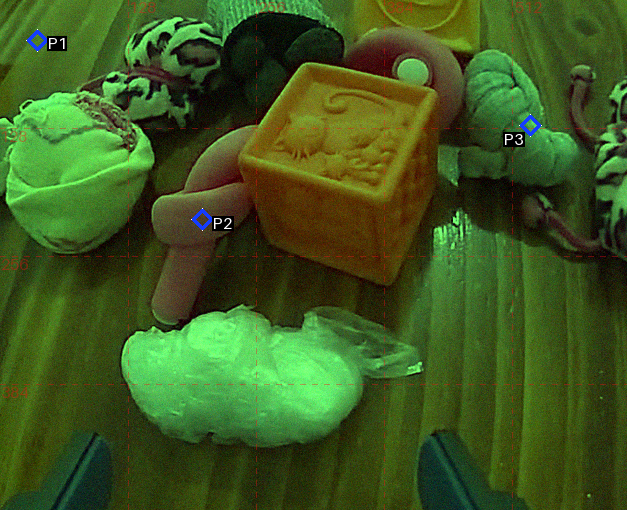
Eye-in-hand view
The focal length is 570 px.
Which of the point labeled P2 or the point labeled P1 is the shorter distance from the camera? point labeled P2
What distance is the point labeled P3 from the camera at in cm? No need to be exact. 20
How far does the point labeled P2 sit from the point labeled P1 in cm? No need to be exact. 25
